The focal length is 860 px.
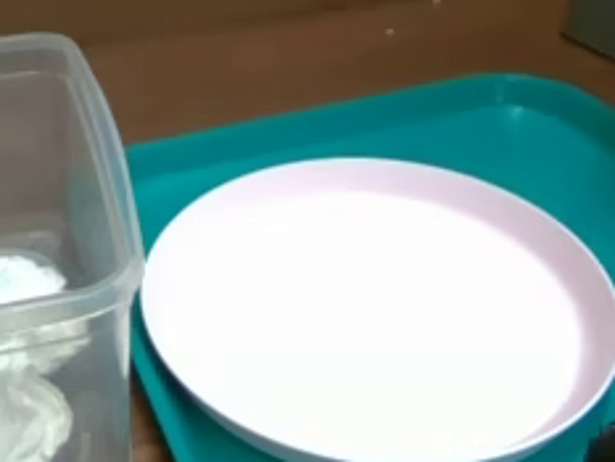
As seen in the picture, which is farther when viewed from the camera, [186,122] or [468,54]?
[468,54]

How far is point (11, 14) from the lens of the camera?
1.843 ft

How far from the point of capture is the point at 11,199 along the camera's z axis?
0.38 metres

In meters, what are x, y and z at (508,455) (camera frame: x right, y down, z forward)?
(0.063, 0.072, 0.298)

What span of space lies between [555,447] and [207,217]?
0.17 metres

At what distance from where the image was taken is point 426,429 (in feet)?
1.04

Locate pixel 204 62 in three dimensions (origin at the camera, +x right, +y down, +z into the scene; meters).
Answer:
(-0.070, -0.115, 0.573)

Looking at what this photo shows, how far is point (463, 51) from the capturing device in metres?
0.60

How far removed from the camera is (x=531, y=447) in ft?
0.99

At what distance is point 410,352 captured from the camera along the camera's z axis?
35.1 centimetres

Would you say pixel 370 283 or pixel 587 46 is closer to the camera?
pixel 370 283

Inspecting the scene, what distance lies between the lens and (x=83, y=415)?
0.823ft

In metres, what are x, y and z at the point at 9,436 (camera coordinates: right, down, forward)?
(-0.093, 0.064, 0.262)

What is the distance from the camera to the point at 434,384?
33.7cm

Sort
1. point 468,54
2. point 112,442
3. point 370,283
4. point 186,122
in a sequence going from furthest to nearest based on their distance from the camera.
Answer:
point 468,54 > point 186,122 > point 370,283 > point 112,442

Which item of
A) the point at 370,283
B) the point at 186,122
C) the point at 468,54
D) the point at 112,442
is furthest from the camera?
the point at 468,54

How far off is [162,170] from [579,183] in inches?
8.44

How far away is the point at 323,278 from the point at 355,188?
0.202ft

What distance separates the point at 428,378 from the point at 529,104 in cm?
24.2

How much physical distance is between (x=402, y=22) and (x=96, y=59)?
229mm

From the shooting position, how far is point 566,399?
12.94 inches

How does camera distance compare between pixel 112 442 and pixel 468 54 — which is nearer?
pixel 112 442

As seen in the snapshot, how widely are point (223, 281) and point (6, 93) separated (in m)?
0.12
